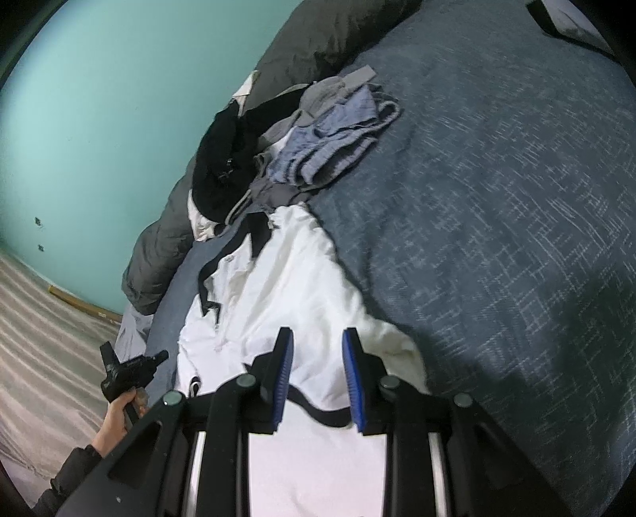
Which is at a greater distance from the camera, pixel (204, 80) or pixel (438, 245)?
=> Pixel (204, 80)
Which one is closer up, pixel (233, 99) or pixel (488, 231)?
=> Pixel (488, 231)
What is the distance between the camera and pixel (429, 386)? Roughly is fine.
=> 13 cm
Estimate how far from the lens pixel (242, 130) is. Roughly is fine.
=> 59 cm
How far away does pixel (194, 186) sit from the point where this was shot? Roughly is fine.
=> 65 cm
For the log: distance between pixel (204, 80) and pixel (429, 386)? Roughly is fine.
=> 114 cm
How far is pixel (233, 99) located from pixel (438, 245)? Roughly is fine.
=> 87 cm
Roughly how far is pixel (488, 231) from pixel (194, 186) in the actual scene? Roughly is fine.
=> 75 cm
